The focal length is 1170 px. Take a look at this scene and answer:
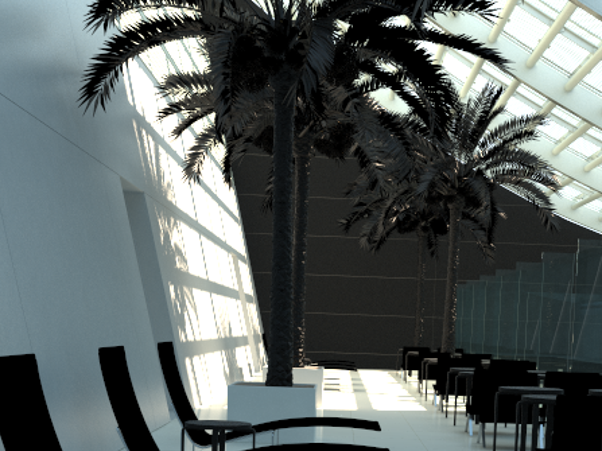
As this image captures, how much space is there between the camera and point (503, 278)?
24.6m

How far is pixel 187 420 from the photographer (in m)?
10.8

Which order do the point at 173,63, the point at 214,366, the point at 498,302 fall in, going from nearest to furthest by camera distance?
the point at 214,366, the point at 498,302, the point at 173,63

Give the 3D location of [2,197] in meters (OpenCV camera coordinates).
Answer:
(-2.39, -0.20, 9.83)

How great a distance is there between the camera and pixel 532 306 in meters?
21.7

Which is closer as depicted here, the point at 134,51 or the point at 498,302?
the point at 134,51

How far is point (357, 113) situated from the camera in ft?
60.3

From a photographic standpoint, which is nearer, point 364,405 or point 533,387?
point 533,387

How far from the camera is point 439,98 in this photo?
1362 centimetres

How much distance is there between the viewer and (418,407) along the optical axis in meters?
20.3

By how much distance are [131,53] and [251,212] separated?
82.5 feet

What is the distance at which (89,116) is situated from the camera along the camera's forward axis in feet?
48.4

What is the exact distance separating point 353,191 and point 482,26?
15.4 feet

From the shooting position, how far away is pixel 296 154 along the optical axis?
19891 mm

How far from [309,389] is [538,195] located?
1514cm

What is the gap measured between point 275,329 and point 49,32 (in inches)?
157

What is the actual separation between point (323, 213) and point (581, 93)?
13950 mm

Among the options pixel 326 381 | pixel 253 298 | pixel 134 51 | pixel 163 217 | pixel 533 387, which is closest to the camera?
pixel 533 387

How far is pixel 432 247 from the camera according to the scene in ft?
122

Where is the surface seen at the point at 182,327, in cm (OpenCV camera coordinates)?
(-189, 162, 1895)

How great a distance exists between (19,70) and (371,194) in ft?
50.8

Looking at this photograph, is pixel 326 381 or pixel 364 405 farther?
pixel 326 381

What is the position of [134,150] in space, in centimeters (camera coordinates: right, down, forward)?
(-241, -104, 1787)
